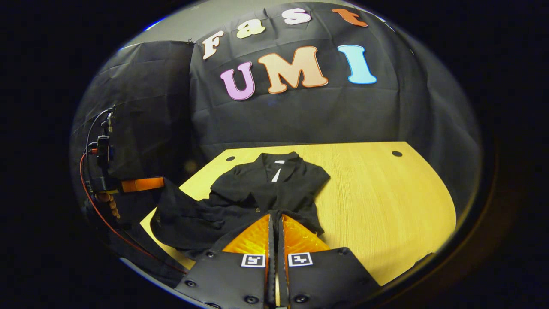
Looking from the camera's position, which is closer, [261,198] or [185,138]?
[261,198]

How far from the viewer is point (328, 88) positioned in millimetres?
600

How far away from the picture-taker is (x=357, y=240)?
210mm

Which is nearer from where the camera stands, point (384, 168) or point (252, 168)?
point (384, 168)

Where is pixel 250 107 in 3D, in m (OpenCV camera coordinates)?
(-0.137, -0.461, 0.861)

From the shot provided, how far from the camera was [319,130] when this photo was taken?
2.492 ft

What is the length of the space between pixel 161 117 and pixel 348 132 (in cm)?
131.5

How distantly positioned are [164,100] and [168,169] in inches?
25.42

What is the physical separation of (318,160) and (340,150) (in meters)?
0.135

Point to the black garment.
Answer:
(261, 189)

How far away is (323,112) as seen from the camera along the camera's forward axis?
2.269ft

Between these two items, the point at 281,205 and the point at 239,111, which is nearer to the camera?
the point at 281,205

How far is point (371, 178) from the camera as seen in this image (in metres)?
0.366

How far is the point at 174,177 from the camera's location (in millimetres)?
1016

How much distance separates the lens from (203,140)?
3.873 ft

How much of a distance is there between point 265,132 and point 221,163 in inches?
15.01

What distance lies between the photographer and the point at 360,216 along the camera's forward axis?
0.261 m

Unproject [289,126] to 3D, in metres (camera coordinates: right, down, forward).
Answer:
(0.111, -0.289, 0.831)

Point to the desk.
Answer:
(386, 205)
